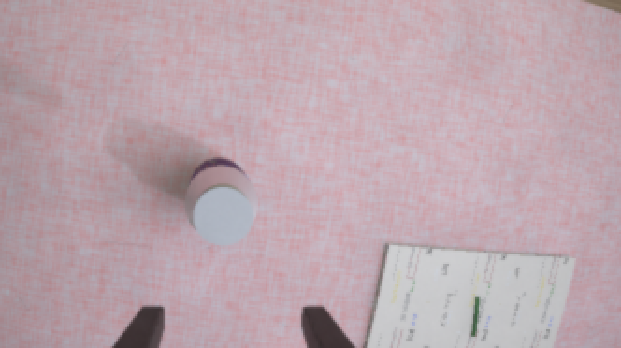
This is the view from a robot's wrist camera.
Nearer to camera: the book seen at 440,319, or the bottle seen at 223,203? The bottle is the nearer one.
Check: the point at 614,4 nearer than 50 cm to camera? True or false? false
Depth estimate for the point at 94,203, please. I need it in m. The point at 94,203 sits about 0.364 m away.
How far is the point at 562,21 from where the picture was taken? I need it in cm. 42.8 cm, roughly.
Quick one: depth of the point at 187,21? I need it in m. The point at 187,21 sits about 0.365 m away.
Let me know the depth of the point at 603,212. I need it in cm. 45.7 cm, roughly.
